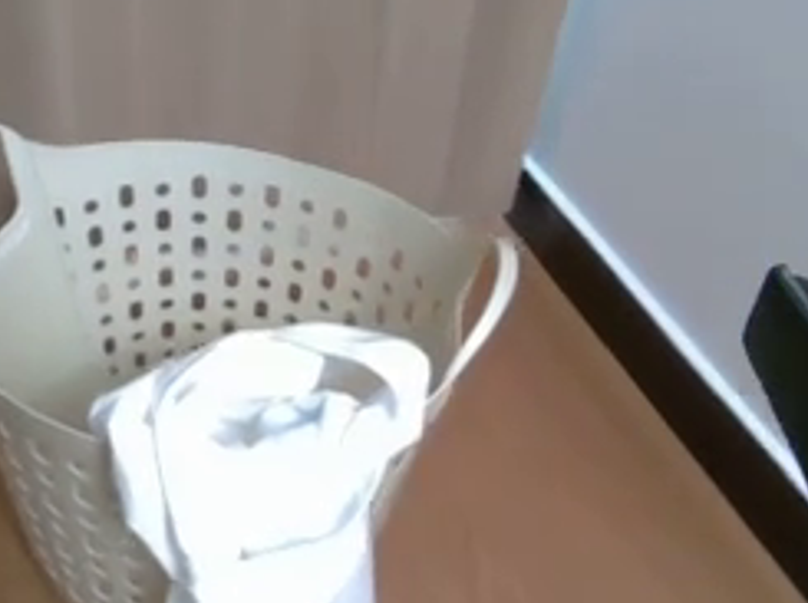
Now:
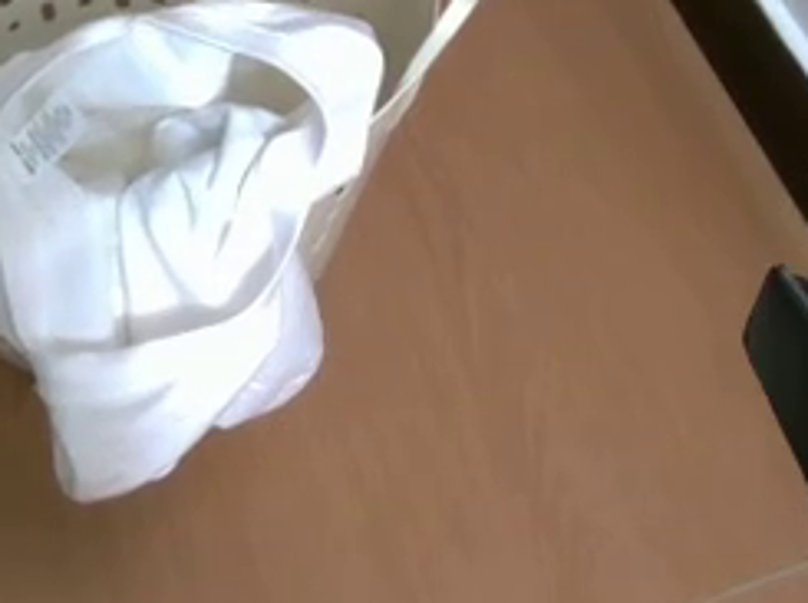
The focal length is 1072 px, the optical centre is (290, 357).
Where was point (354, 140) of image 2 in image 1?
[415, 413]
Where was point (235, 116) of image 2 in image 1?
[330, 398]
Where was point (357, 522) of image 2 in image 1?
out of view
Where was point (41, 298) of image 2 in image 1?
[192, 520]
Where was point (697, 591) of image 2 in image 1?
out of view
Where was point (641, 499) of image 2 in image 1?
out of view
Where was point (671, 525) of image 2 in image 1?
out of view
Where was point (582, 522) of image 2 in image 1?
out of view
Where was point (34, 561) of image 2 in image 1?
out of view
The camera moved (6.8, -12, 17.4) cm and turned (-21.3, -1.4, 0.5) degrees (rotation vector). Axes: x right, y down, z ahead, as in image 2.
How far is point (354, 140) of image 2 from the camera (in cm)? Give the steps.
Same point in image 1: (415, 413)
Lens distortion: small
With the camera's turn undone = (415, 413) rotated by (21.3, 1.4, -0.5) degrees = (448, 0)
Parallax in y = 0 - 140 = -140 px
Pixels from centre = 0 - 357 = -357 px
Depth = (focal length · move down - pixels from centre · move ahead) / parallax = (1072 · (-12) - (-357) · 17.4) / (-140) = (-12864 - (-6211.8)) / (-140) = -6652.2 / (-140) = 47.5 cm
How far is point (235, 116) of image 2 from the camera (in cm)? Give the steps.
Same point in image 1: (330, 398)
Lens distortion: small
With the camera's turn undone = (330, 398) rotated by (21.3, 1.4, -0.5) degrees = (358, -15)
Parallax in y = -15 - 116 = -131 px
Pixels from centre = -15 - 357 = -372 px
Depth = (focal length · move down - pixels from centre · move ahead) / parallax = (1072 · (-12) - (-372) · 17.4) / (-131) = (-12864 - (-6472.8)) / (-131) = -6391.2 / (-131) = 48.8 cm
